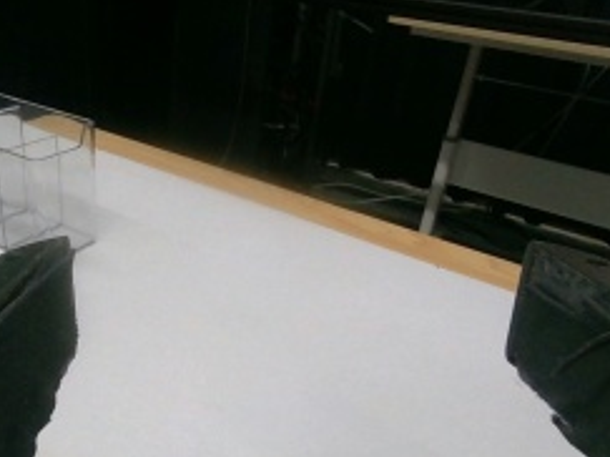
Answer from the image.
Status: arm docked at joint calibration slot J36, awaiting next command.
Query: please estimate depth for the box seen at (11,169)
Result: Around 36.1 cm.
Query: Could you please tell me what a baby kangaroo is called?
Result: A baby kangaroo is called a joey.
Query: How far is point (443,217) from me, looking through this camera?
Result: 211.3 cm.
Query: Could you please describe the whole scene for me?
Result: A white tabletop with a wood-coloured edge fills most of the view, with a clear plastic container at the left and dark gripper fingers at both sides. Behind it, the background is very dark, with another table on a metal leg and some cables on the floor.
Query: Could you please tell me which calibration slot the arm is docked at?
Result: J36
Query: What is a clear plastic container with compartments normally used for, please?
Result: Storing and sorting small items
